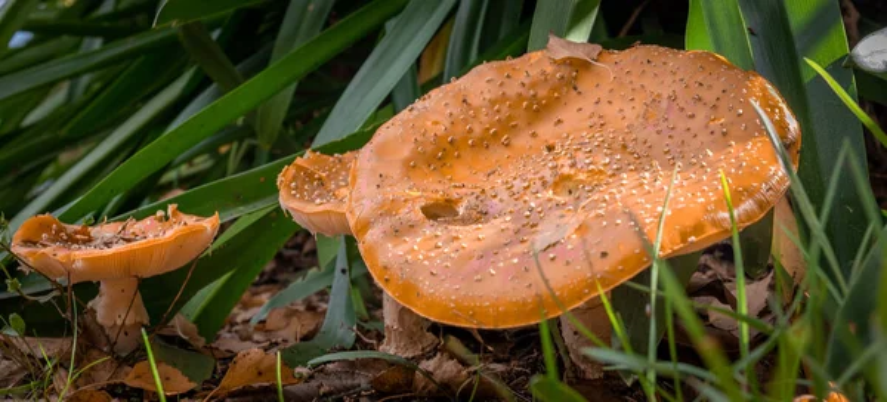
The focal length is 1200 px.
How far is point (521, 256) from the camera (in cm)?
37.9
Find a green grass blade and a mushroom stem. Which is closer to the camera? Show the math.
Green grass blade: pixel (738, 274), depth ~ 34.2 cm
Mushroom stem: pixel (581, 342), depth ~ 44.9 cm
Compare the depths: 34.2 < 44.9
Closer to the camera: green grass blade
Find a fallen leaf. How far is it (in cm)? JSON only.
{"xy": [253, 371], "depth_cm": 46.0}
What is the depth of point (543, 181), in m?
0.418
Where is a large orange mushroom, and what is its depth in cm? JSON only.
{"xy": [561, 176], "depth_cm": 41.4}
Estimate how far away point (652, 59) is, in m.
0.446
